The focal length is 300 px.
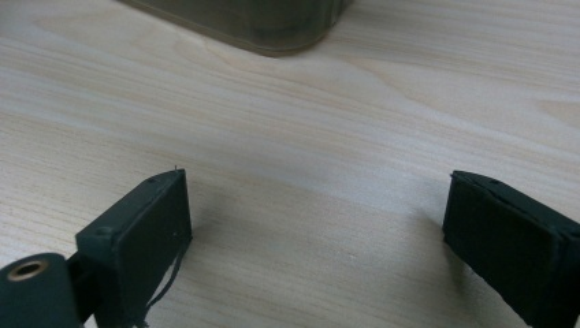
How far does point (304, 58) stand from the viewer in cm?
13.8

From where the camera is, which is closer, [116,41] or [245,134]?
[245,134]

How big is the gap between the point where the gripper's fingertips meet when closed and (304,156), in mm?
10

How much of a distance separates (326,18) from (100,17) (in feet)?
0.38

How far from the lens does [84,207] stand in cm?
10.4

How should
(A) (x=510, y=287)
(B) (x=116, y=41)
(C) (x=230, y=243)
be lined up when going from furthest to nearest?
(B) (x=116, y=41), (C) (x=230, y=243), (A) (x=510, y=287)

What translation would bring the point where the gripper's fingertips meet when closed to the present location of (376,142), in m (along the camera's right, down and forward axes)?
(0.025, -0.015, 0.003)

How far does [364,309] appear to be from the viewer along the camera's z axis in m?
0.09

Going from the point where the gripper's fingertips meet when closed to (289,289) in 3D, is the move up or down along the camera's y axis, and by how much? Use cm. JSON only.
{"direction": "down", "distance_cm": 3.2}

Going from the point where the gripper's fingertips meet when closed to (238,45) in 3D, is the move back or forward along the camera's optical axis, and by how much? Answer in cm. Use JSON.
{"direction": "forward", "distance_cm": 2.9}

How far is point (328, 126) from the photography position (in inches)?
4.68

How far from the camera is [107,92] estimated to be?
0.423 feet

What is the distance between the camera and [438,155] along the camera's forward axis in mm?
112

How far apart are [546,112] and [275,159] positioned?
0.11m

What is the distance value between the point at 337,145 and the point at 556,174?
80mm

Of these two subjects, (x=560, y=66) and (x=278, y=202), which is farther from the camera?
(x=560, y=66)

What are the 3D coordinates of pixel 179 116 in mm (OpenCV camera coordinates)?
(-45, -19, 122)

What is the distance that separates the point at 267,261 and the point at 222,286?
15 millimetres

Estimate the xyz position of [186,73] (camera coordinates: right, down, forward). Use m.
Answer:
(-0.046, -0.041, 0.134)

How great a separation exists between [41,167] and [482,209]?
0.15 m

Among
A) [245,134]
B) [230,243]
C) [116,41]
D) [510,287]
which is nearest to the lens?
[510,287]

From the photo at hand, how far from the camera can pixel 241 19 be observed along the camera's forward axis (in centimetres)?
12.7

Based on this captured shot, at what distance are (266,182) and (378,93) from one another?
62 millimetres

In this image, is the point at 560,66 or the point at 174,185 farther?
the point at 560,66

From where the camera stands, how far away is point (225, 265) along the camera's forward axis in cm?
9.4

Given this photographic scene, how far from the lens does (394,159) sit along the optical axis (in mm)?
112

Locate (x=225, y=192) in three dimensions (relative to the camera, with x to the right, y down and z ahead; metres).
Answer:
(-0.023, 0.010, 0.106)
